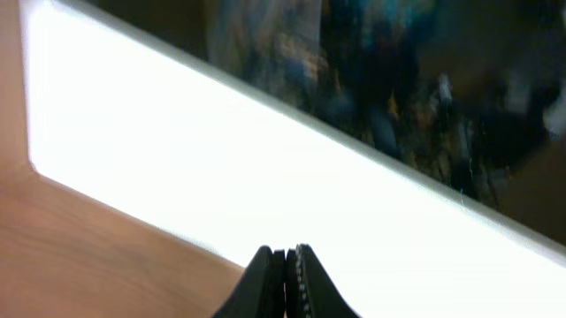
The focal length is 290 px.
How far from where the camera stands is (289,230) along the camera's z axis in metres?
0.624

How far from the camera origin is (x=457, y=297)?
64.8 centimetres

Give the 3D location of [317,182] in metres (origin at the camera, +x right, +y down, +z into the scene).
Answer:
(0.061, 0.044, 0.552)

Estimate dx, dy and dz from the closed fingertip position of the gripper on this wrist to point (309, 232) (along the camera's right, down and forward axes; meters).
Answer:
(0.054, 0.125, 0.525)

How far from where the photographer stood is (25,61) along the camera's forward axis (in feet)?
1.636

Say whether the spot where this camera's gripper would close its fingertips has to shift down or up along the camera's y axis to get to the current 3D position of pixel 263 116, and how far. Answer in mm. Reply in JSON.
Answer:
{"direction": "up", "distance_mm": 109}

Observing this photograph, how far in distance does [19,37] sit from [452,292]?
38.32 inches

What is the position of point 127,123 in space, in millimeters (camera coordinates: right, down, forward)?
(-303, -70, 550)

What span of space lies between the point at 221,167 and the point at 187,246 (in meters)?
0.225

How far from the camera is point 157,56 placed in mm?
476

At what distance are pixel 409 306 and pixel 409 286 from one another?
72 millimetres

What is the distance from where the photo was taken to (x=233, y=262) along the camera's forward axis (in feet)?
2.209

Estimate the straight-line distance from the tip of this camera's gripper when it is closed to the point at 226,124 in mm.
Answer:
449

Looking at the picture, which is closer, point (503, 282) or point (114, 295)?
point (114, 295)

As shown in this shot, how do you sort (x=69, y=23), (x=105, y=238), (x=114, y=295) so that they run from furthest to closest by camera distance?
(x=105, y=238) > (x=114, y=295) > (x=69, y=23)

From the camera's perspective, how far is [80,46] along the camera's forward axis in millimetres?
484

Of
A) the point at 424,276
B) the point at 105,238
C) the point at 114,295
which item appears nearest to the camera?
the point at 114,295

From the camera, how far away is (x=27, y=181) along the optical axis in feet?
2.000

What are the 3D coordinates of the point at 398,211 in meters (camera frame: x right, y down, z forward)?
(0.220, 0.102, 0.557)

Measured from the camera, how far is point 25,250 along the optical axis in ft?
1.672

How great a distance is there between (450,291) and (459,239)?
0.516 feet

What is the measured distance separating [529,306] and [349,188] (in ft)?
1.625

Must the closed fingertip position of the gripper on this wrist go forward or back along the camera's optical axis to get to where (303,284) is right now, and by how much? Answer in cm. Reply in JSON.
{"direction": "back", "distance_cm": 2.6}

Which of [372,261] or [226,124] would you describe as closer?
[226,124]

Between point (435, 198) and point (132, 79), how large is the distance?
0.590 meters

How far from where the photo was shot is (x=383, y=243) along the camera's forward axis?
604mm
